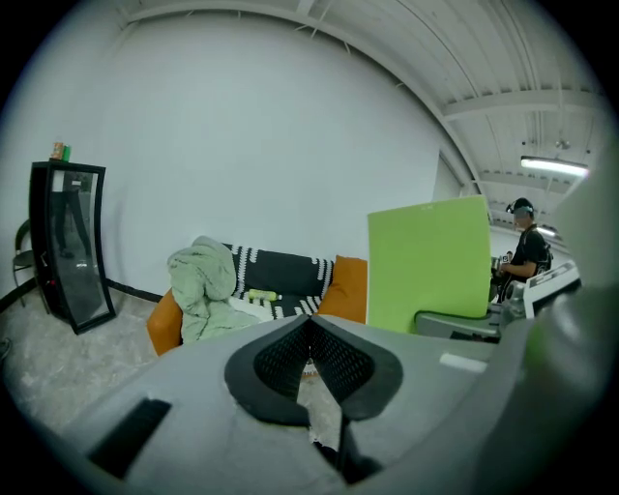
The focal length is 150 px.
The spot at pixel (402,174) sits deeper in the scene than the spot at pixel (268,172), by 0.42 m.
The camera sees the spot at pixel (314,213) at a depth of 1.12 m.
Looking through the camera, the spot at pixel (220,307) is about 0.66 m away.
Seen from the camera, the spot at pixel (354,209) lies at a depth of 1.24 m.
The picture puts the spot at pixel (417,127) at a depth of 1.28 m.
The spot at pixel (425,195) lies at roughly 1.56 m from the camera.
